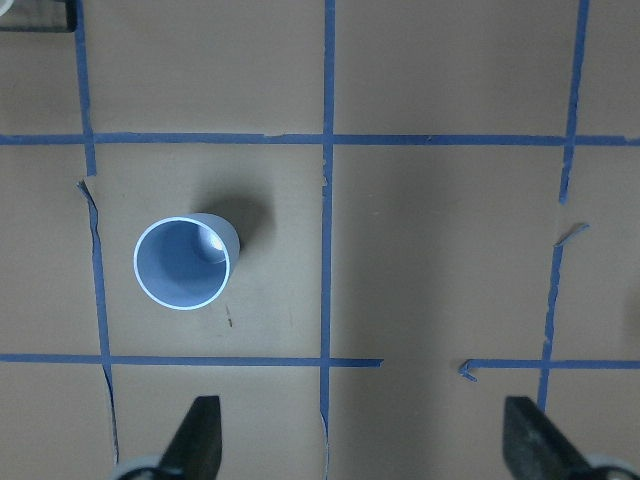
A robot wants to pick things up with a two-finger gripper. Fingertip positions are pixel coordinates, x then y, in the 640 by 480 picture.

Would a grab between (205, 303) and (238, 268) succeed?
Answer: No

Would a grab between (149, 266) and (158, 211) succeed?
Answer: No

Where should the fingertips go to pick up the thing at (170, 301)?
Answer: [[192, 206], [224, 297]]

